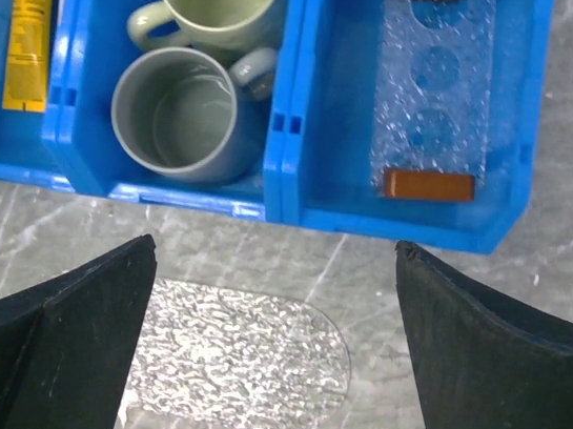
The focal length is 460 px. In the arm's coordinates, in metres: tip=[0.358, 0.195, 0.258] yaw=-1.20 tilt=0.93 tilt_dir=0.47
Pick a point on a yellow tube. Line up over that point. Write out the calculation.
Yellow tube: at (25, 95)
Spot straight below the gripper: (317, 230)
Gap right in the image ≈ -0.269 m
Gap up in the image ≈ 0.120 m
Image right, in the arm's axes = (cos(yaw), sin(yaw)) = (cos(-1.20), sin(-1.20)) = (0.362, -0.932)
Image up, in the arm's axes = (-sin(yaw), cos(yaw)) = (0.932, 0.362)
Move = gap right × image right + gap up × image up = -0.269 × (0.362, -0.932) + 0.120 × (0.932, 0.362) = (0.014, 0.294) m
Target = tip + move = (0.358, 0.195) + (0.014, 0.294) = (0.372, 0.489) m
Distance to move = √(0.014² + 0.294²) = 0.294 m
Already lined up (within 0.02 m)? 0.294 ≥ 0.02, so no
